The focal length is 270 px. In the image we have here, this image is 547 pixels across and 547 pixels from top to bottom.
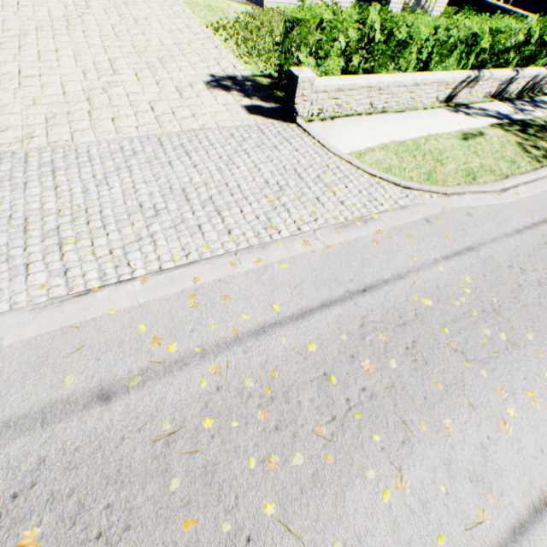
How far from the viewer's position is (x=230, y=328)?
3.25 m

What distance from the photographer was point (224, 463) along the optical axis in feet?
8.21

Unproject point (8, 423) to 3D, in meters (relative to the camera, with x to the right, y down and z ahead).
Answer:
(-2.38, 1.35, 2.46)

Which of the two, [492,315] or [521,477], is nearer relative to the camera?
[521,477]

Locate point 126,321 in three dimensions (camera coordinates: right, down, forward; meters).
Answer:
(-1.69, 0.55, 3.13)

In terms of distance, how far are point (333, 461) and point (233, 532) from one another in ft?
3.40

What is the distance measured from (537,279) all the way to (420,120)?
504 cm

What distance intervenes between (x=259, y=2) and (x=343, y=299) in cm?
1460

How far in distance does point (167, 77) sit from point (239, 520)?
8719 millimetres

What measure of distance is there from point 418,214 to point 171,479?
17.4ft

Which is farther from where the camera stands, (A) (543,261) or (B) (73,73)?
(B) (73,73)

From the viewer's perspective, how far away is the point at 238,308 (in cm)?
342

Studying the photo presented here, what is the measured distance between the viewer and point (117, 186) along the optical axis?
170 inches

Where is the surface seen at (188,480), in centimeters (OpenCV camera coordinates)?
(-75, 182, 240)

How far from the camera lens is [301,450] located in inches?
104

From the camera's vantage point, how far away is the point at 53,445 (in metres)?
2.41

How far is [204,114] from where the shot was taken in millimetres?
6074

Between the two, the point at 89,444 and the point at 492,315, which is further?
the point at 492,315

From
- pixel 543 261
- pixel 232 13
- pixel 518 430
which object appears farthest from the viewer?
pixel 232 13

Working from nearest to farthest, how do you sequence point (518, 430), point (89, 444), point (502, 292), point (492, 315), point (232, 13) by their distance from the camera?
point (89, 444) < point (518, 430) < point (492, 315) < point (502, 292) < point (232, 13)

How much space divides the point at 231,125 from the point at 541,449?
23.2ft

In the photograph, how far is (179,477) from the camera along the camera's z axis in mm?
2406

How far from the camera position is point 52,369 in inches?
108
